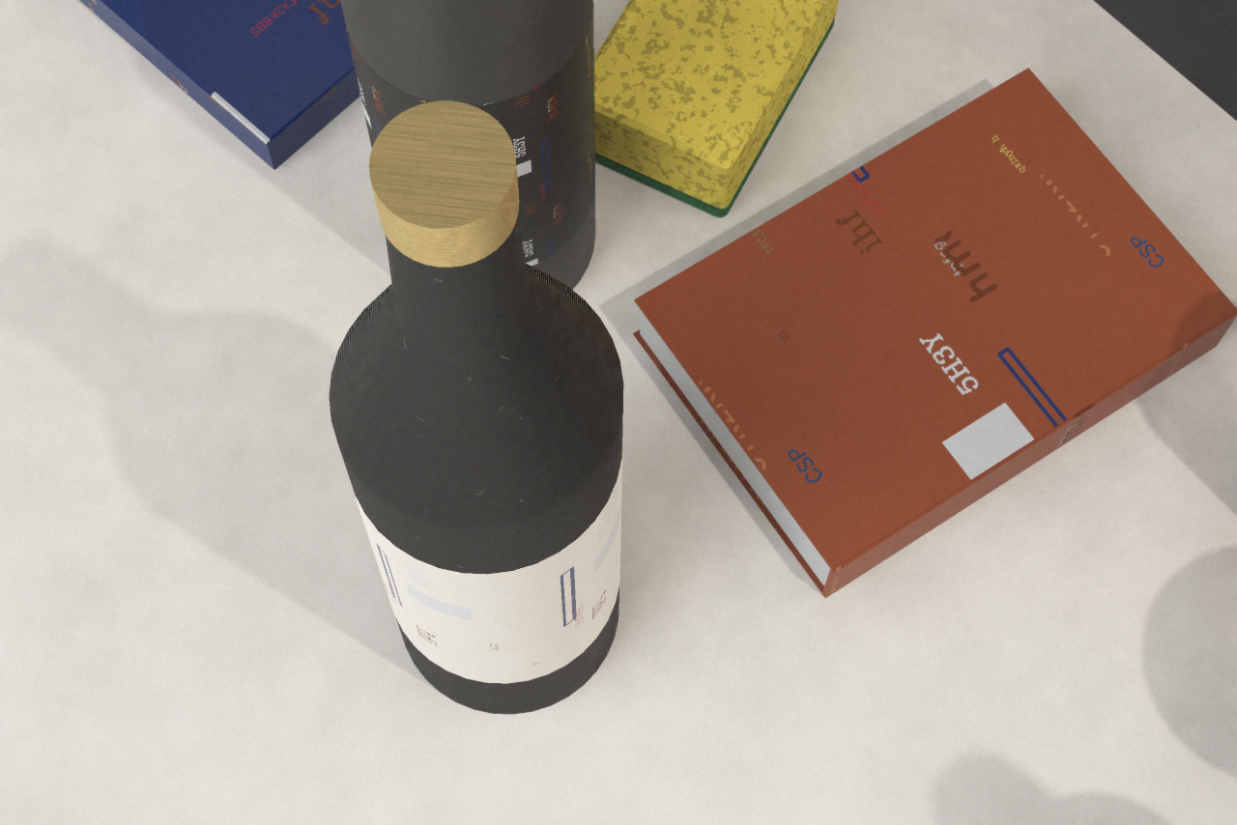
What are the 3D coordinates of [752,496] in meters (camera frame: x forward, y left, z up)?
(0.694, -0.047, -0.029)

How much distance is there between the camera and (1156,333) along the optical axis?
2.262ft

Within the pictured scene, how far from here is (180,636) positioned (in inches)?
26.54

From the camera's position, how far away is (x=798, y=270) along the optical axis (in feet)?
2.291

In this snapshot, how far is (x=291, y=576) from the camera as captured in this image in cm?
68.3

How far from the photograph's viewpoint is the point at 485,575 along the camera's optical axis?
52.7 cm

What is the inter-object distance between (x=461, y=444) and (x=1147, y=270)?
325mm

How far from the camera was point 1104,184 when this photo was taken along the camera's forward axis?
713mm

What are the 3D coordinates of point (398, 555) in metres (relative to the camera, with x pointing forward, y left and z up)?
(0.536, 0.060, -0.039)

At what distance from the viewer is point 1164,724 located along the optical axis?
0.664 m

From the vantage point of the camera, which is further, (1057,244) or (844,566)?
(1057,244)

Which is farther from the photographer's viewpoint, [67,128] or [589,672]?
[67,128]

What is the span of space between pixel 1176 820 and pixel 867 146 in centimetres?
27.2

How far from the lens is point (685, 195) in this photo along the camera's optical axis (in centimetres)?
73.6

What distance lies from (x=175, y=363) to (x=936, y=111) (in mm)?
303

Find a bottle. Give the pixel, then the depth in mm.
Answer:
(481, 427), 469 mm

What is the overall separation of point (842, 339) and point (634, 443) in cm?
8.3

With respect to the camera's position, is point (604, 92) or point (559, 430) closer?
point (559, 430)
